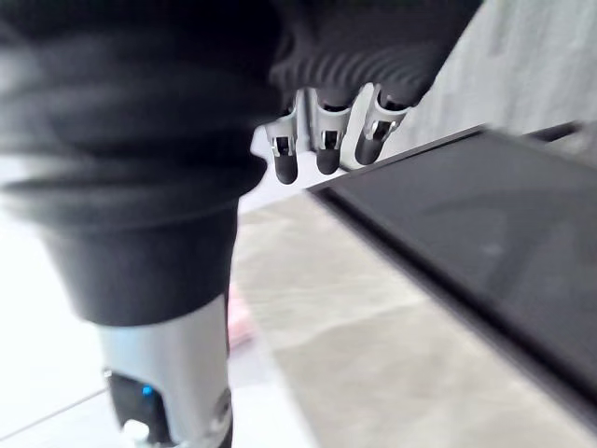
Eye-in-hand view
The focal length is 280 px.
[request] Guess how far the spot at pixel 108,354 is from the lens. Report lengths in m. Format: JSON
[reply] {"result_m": 0.070}
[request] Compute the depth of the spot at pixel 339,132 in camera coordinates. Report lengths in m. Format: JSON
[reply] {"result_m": 0.166}
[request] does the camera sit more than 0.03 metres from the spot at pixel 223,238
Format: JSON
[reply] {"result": true}
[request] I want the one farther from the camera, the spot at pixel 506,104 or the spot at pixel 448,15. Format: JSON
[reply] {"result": "spot at pixel 506,104"}
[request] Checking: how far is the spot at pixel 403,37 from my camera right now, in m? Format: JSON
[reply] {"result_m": 0.068}
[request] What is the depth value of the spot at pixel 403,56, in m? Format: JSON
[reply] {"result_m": 0.074}
